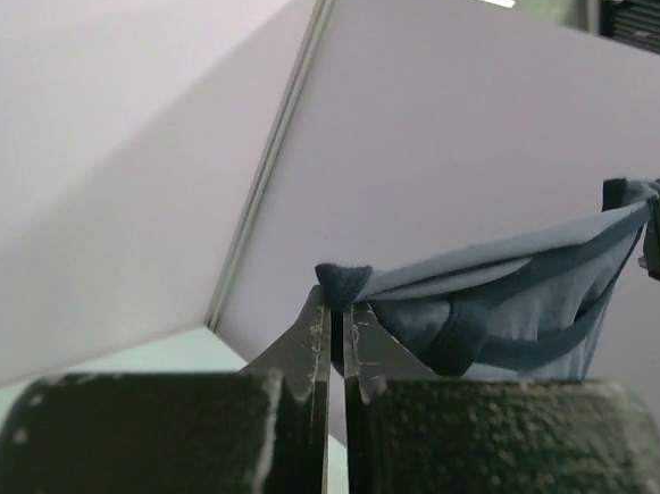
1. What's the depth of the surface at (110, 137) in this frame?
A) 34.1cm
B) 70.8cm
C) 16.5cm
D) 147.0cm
B) 70.8cm
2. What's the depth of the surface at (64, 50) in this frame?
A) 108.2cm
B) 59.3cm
B) 59.3cm
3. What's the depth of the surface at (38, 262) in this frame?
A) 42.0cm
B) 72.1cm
B) 72.1cm
